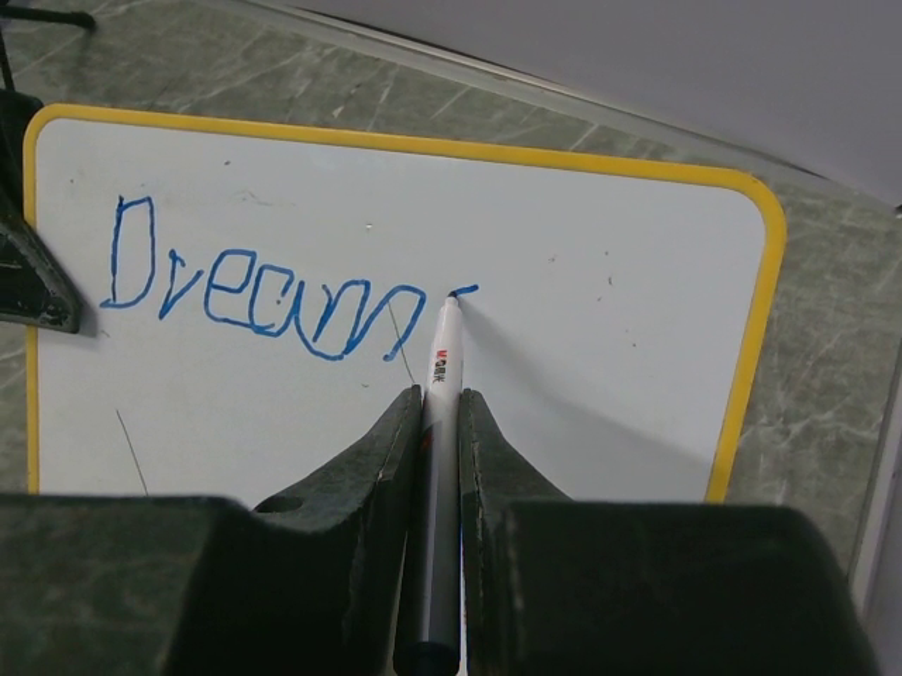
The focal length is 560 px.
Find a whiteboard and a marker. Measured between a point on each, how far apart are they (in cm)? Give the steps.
Whiteboard: at (264, 271), depth ≈ 21.8 cm
Marker: at (427, 637), depth ≈ 7.4 cm
Gap in the image plane ≈ 9.9 cm
Depth gap = 21.8 - 7.4 = 14.4 cm
Distance = √(gap in the image plane² + depth gap²) = √(9.9² + 14.4²) = 17.5 cm
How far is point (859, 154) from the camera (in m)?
0.52
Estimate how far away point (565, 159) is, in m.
0.18
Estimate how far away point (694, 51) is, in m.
0.51
